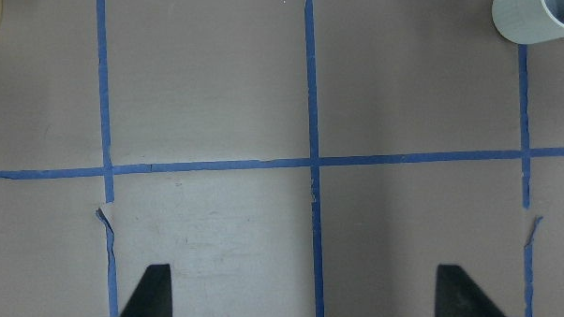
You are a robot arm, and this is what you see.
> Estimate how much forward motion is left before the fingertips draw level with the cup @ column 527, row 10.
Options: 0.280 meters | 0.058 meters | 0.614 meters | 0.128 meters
0.280 meters
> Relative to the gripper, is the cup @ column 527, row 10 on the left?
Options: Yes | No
No
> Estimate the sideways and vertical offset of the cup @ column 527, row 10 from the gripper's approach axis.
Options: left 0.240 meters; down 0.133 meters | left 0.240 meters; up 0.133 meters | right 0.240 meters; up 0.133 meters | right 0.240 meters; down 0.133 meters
right 0.240 meters; up 0.133 meters
